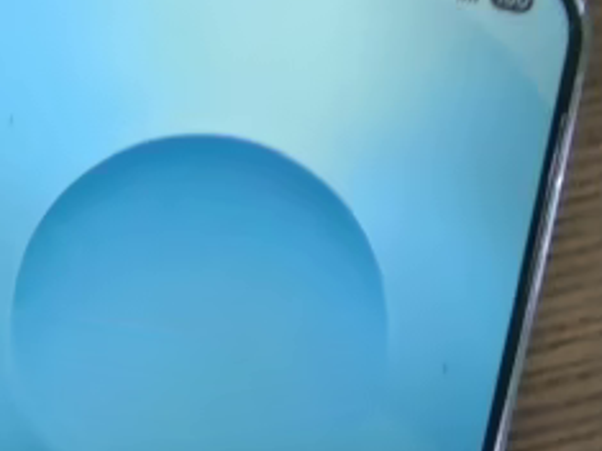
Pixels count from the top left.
[request] Judging from the image, how far is the spot at 336,188 from the spot at 505,285? (Unit: m)
[reply] 0.021
[request] distance camera the spot at 137,98
(Unit: m)
[reply] 0.090
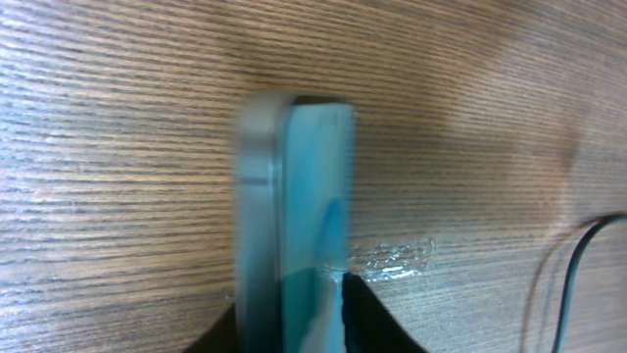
[request] Judging from the image, how far is the spot at 120,313 from the spot at 46,240? (Unit: m)
[reply] 0.031
[request] distance camera the spot at 274,156
(Unit: m)
[reply] 0.097
